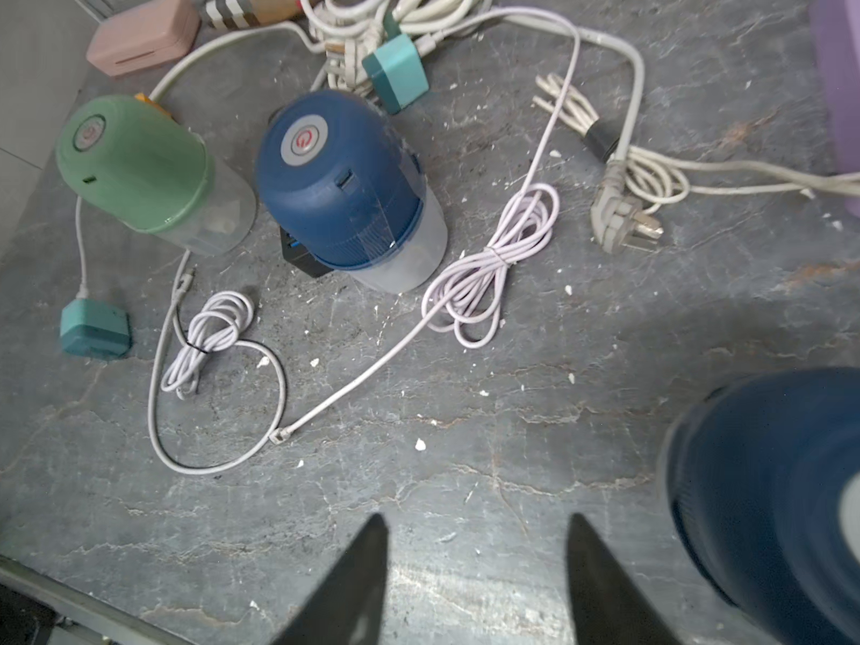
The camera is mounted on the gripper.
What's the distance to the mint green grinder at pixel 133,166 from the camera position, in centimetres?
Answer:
The camera is 25.5 centimetres from the mint green grinder at pixel 133,166.
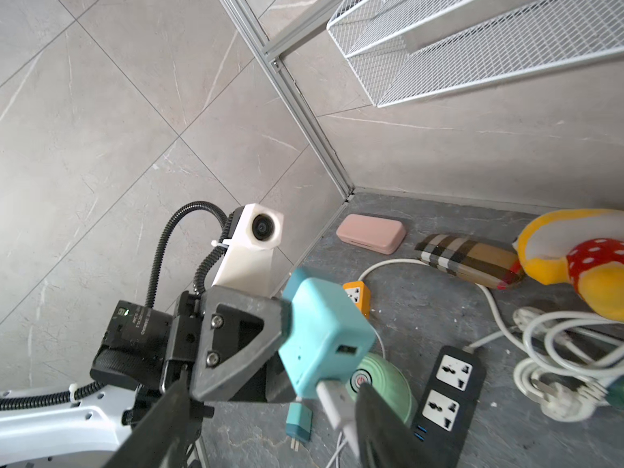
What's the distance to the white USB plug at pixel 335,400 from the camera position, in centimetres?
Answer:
The camera is 11.0 centimetres from the white USB plug at pixel 335,400.
